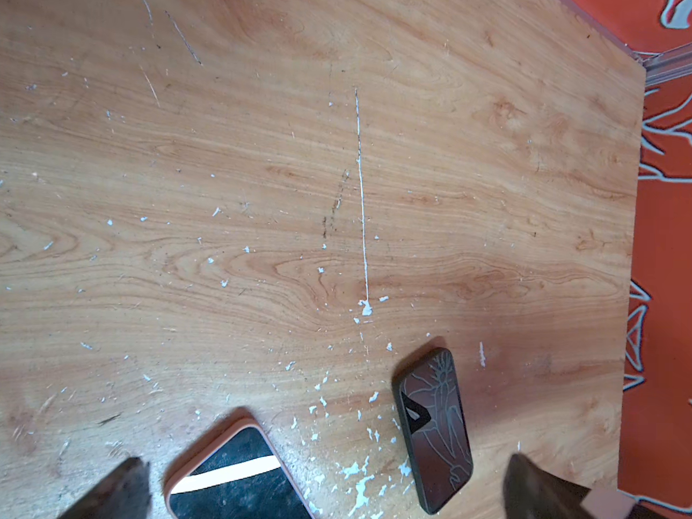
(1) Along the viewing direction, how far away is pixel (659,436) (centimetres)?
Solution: 65.6 centimetres.
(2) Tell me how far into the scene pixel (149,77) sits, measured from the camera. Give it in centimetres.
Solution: 22.0 centimetres.
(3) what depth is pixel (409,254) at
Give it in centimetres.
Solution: 35.1 centimetres.
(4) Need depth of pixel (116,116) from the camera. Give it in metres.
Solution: 0.210 metres.
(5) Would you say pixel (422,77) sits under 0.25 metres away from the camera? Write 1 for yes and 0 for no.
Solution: 0
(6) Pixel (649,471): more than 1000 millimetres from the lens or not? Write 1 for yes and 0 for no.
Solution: 0
